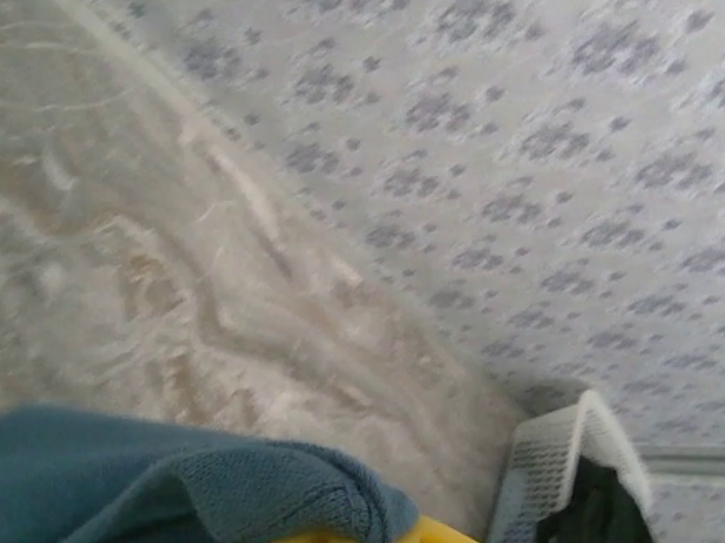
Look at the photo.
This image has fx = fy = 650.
**Question:** Along the optical axis, what's the offset from the point at [264, 165] to the point at [400, 344]?
**Answer:** ~109 mm.

**Question:** Along the optical axis, what's the offset from the point at [118, 392] to the point at [224, 316]?
**Answer:** ~77 mm.

**Question:** 360 mm: is the point at [234, 336] farther than that from the camera? Yes or no?
**Answer:** Yes.

**Question:** Estimate how far from the lens the point at [699, 264] is.
**Answer:** ~546 mm.

**Question:** Under 200 mm from the camera, the point at [229, 73]? Yes or no?
**Answer:** No.

